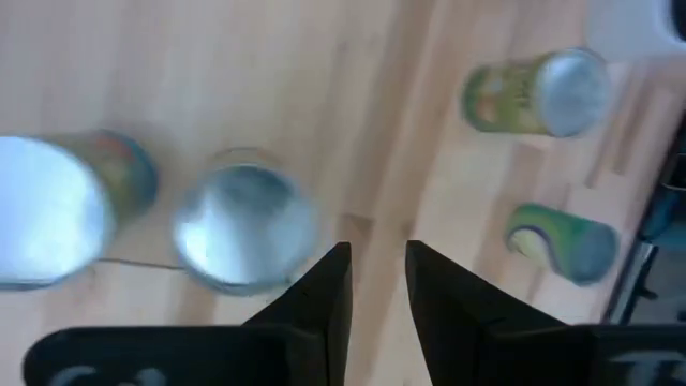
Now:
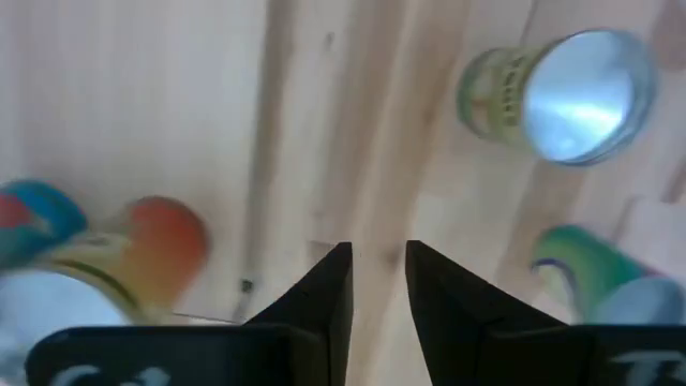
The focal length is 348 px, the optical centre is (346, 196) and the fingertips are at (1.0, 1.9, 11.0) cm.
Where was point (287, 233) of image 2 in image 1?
[323, 207]
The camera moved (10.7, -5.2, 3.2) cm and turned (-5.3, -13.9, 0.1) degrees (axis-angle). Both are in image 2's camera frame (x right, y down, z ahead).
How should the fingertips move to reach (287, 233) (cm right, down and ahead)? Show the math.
Match in image 1: (323, 207)
Lens distortion: small
Without the rotation = (323, 207) rotated by (5.3, 13.9, -0.1) degrees = (408, 175)
Shift in x = 408 - 287 = 121 px
Pixels from centre = 408 - 346 = 62 px
Depth = (focal length * move right - pixels from centre * move ahead) / shift = (348 * 10.7 - 62 * 3.2) / 121 = (3723.6 - 198.4) / 121 = 3525.2 / 121 = 29.1 cm
Right of the camera = (x - centre x) * depth / focal length = (287 - 346) * 29.1 / 348 = -4.9 cm
Down from the camera = (y - centre y) * depth / focal length = (233 - 196) * 29.1 / 348 = 3.1 cm
From the fingertips = (right, down, depth) - fingertips = (-4.9, 3.1, 29.1) - (1.0, 1.9, 11.0) = (-5.9, 1.2, 18.1) cm
Between the fingers? no
